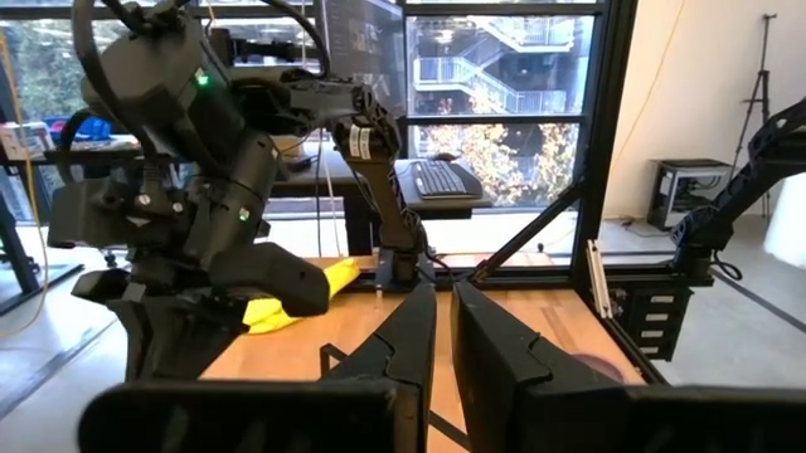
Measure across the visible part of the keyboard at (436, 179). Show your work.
Real span ≈ 21.0 cm
Edge pixels: (414, 179), (476, 179)
Span in the image = 476 - 414 = 62 px
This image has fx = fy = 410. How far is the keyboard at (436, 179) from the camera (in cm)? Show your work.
Distance from the camera = focal length × real span / span in the image = 410 × 21.0 / 62 = 138.9 cm
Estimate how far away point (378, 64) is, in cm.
128.9
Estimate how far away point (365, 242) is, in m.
1.184
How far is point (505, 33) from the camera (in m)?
3.191
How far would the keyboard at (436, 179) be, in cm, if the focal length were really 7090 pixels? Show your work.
Distance from the camera = focal length × real span / span in the image = 7090 × 21.0 / 62 = 2401.5 cm
